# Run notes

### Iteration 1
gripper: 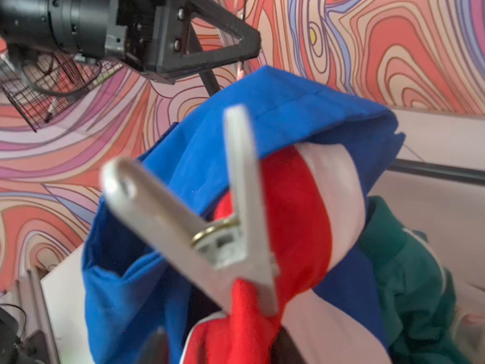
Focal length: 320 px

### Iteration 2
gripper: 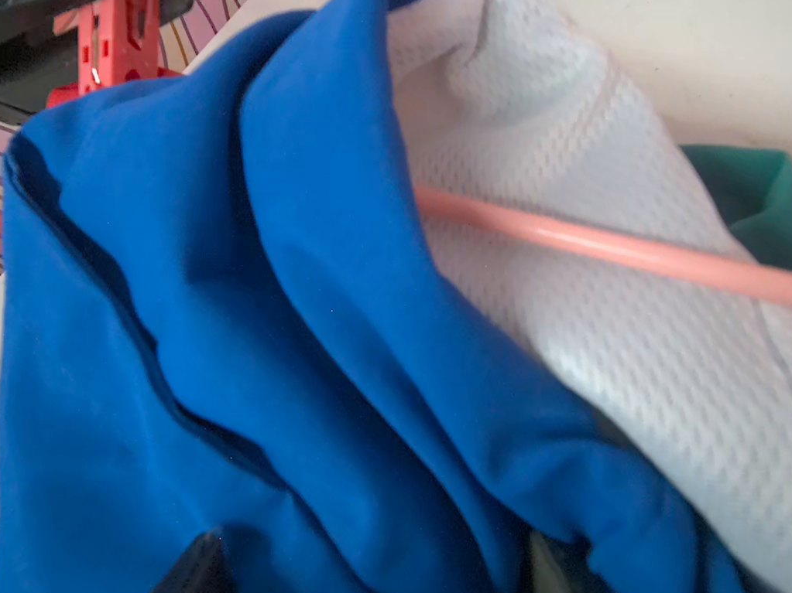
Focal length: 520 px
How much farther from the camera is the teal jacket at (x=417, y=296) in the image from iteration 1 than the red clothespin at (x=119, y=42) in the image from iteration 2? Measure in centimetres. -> 8.7
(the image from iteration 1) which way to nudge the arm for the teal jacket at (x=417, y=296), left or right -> right
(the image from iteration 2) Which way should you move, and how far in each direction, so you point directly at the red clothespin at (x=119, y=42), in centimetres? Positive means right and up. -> [-7.8, 7.4]
